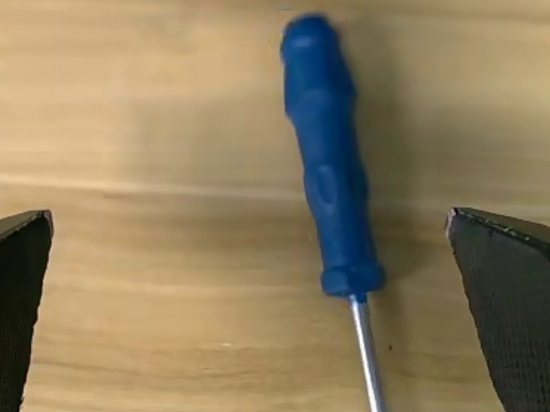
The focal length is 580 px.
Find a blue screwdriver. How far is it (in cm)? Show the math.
Location: (317, 87)
Endpoints: (322, 276), (381, 267)
Size in the image = √((381 − 322)² + (276 − 267)²) = 60 px
Real size ≈ 1.7 cm
Depth = focal length × real size / size in the image = 580 × 1.7 / 60 = 16.4 cm
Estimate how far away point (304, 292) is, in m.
0.175
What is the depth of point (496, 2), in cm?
20.2
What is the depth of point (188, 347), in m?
0.172
